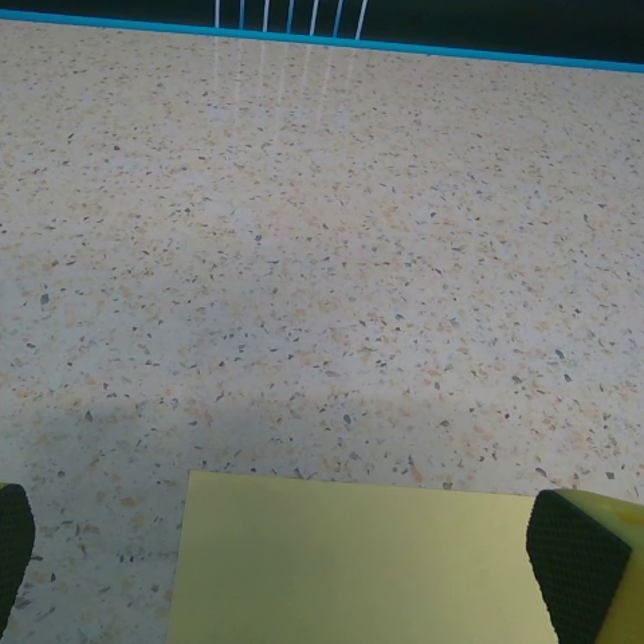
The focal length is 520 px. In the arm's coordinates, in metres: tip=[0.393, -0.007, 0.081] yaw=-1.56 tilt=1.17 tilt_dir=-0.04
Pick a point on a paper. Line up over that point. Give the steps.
Paper: at (289, 562)
Going straight down, the gripper lands at: (250, 602)
Error right in the picture ≈ 0.011 m
Error up in the picture ≈ 0.011 m
Picture right, in the arm's axes = (cos(yaw), sin(yaw)) = (cos(-1.56), sin(-1.56)) = (0.011, -1.000)
Picture up, in the arm's axes = (-sin(yaw), cos(yaw)) = (1.000, 0.011)
Move = error right × picture right + error up × picture up = 0.011 × (0.011, -1.000) + 0.011 × (1.000, 0.011) = (0.011, -0.011) m
New position = tip + move = (0.393, -0.007) + (0.011, -0.011) = (0.404, -0.018) m
Length of the move = √(0.011² + (-0.011)²) = 0.016 m
Already lined up (within 0.02 m)? 0.016 < 0.02, so yes
